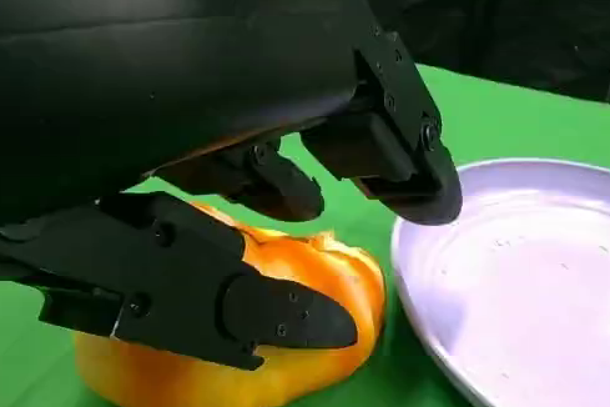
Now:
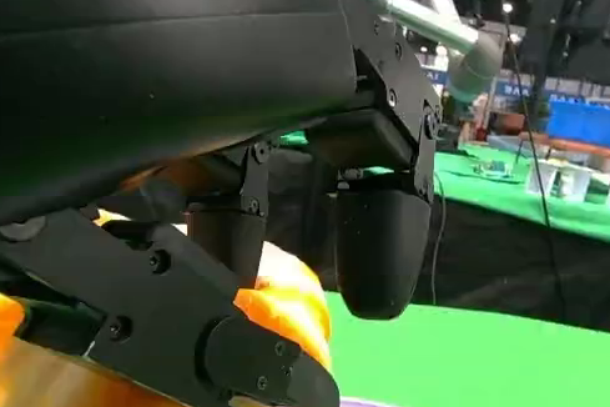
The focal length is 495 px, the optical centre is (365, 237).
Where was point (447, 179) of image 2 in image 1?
out of view
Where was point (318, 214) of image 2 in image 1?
[483, 22]
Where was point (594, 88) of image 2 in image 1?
out of view
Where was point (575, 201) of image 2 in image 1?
out of view
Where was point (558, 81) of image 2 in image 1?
out of view
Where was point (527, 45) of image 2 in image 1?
out of view
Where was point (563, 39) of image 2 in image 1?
out of view
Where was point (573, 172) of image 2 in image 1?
out of view
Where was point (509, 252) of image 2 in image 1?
out of view
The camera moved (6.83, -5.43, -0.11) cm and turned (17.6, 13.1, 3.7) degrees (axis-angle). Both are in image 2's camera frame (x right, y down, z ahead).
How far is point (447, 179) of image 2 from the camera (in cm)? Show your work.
In image 1: out of view, so can't triangulate
Depth by eye ≈ 86.4 cm
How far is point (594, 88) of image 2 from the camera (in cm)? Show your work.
In image 1: out of view, so can't triangulate
Depth by eye ≈ 223.7 cm
